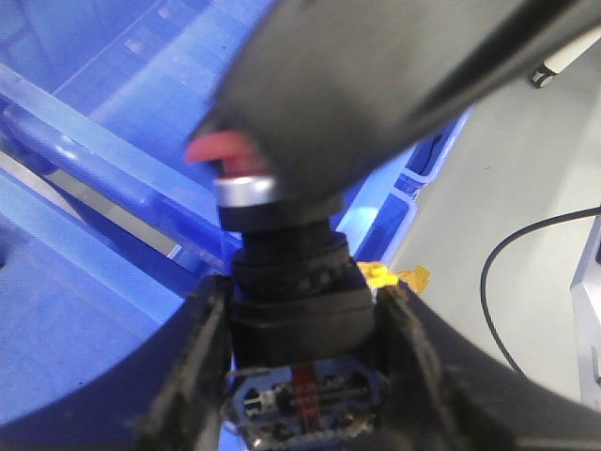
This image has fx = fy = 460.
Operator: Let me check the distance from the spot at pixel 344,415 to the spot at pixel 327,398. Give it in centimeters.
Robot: Measured in 3D, the distance from the spot at pixel 344,415 to the spot at pixel 327,398 is 0.6 centimeters.
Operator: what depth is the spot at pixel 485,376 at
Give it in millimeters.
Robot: The estimated depth of the spot at pixel 485,376 from the camera is 73 millimeters.
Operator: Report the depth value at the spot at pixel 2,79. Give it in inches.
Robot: The z-distance from the camera to the spot at pixel 2,79 is 10.2 inches.
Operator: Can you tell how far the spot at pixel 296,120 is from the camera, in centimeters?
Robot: The spot at pixel 296,120 has a depth from the camera of 7.8 centimeters.
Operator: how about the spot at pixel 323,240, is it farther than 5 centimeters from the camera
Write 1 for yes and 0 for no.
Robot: 1
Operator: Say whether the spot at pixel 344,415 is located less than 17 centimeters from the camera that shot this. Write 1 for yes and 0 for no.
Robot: 1
